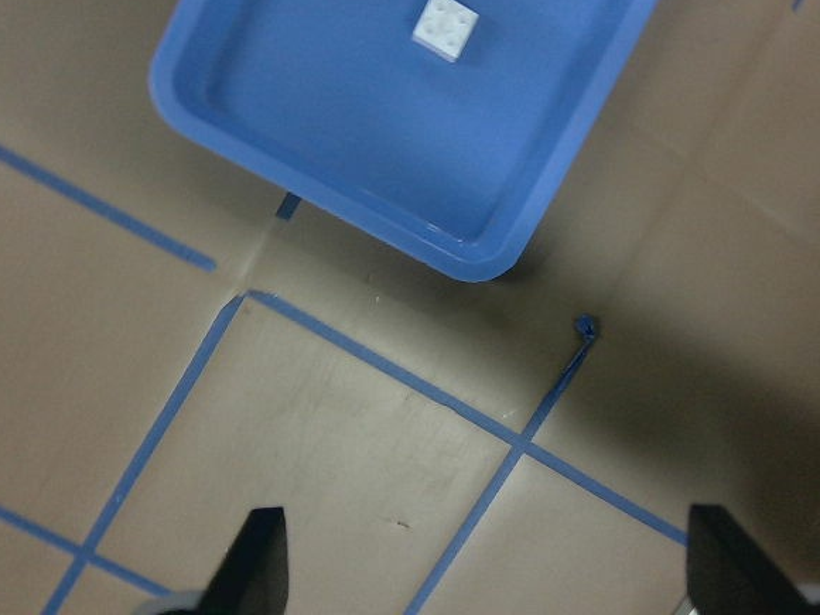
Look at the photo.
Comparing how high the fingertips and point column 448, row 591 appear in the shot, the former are higher.
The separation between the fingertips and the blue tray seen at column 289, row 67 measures 0.369 m.
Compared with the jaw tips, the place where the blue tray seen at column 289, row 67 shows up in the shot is higher.
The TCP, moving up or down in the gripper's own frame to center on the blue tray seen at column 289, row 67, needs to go 0.168 m up.
